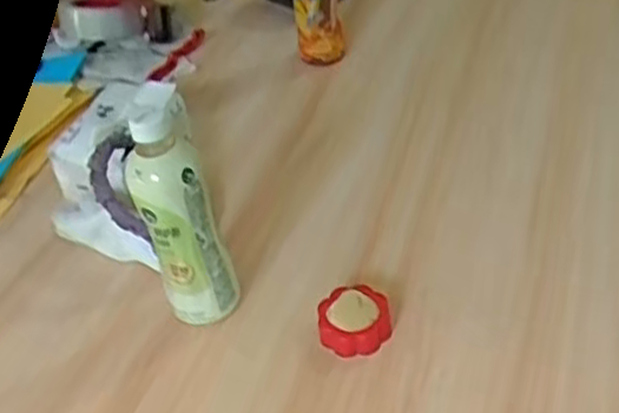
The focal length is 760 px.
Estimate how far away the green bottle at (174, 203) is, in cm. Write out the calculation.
Endpoints: (141, 85), (213, 322)
Real size ≈ 21.4 cm
Apparent size = sqrt((213 - 141)^2 + (322 - 85)^2) = 248 px
Distance from the camera = focal length * real size / apparent size = 760 * 21.4 / 248 = 65.6 cm
